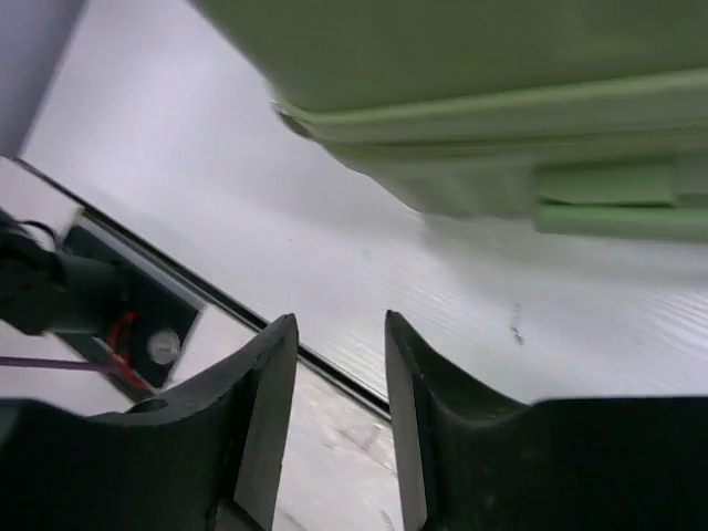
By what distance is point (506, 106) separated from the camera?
122mm

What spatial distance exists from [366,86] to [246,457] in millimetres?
104

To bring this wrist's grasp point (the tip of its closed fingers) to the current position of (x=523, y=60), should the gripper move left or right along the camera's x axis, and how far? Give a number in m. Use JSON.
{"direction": "right", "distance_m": 0.047}

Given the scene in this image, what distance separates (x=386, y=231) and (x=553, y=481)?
0.831 ft

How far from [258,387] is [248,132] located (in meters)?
0.299

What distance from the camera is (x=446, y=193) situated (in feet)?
0.675

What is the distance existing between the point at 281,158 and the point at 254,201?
0.126ft

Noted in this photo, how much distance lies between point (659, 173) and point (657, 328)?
10.0 cm

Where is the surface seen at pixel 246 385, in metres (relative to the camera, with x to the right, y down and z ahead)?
(-0.022, 0.023, 0.087)

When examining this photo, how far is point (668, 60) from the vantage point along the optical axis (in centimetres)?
10.1

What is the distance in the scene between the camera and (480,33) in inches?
4.07

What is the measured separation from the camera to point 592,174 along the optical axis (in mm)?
154

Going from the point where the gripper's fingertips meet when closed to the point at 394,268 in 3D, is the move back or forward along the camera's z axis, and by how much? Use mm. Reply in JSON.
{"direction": "forward", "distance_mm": 126}

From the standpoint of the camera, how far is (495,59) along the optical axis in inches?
4.34

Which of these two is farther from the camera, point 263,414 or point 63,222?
point 63,222

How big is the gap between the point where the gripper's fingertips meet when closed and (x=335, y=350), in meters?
0.137

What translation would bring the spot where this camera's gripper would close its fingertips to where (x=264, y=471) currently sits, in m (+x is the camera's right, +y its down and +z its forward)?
(-0.015, 0.026, -0.052)

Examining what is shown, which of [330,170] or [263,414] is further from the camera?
[330,170]

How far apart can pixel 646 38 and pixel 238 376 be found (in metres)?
0.117

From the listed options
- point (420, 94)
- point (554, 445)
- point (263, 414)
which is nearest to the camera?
point (554, 445)

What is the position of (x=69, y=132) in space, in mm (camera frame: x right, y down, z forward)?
(-306, -145, 460)

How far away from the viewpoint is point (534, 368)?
0.231 metres

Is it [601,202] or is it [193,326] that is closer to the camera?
[601,202]

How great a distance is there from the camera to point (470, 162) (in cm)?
15.7

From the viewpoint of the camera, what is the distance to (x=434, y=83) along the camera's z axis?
12.3 cm

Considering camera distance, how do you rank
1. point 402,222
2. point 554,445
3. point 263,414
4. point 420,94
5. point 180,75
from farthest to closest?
point 180,75 → point 402,222 → point 420,94 → point 263,414 → point 554,445

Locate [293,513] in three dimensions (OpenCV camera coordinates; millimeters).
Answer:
(-39, 155, 274)
